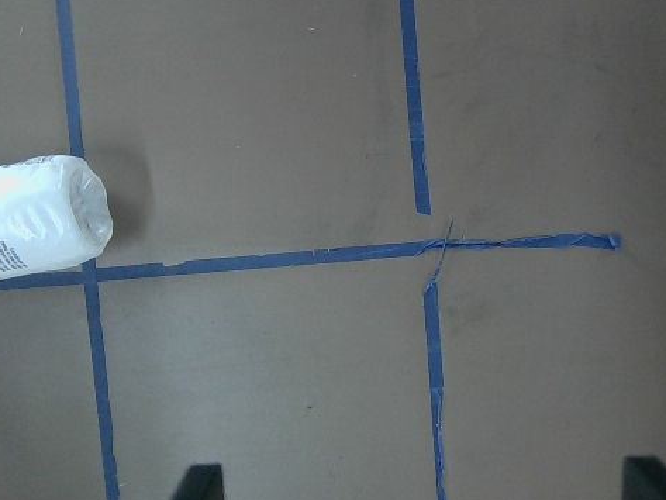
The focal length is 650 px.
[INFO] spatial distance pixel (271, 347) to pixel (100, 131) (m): 0.198
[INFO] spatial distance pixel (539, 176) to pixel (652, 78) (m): 0.103
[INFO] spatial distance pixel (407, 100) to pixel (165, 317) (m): 0.236
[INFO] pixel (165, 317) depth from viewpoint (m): 0.487
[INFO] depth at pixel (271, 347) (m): 0.482
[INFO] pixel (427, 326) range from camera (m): 0.471
